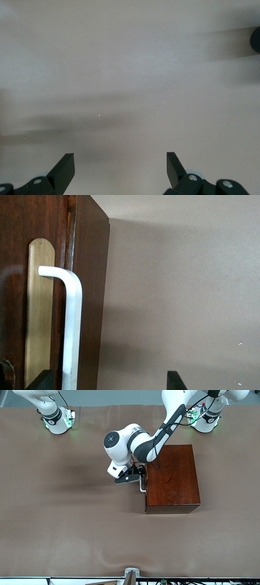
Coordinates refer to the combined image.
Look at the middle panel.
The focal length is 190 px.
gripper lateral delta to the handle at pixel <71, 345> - Left by 28 mm
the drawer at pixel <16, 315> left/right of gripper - Left
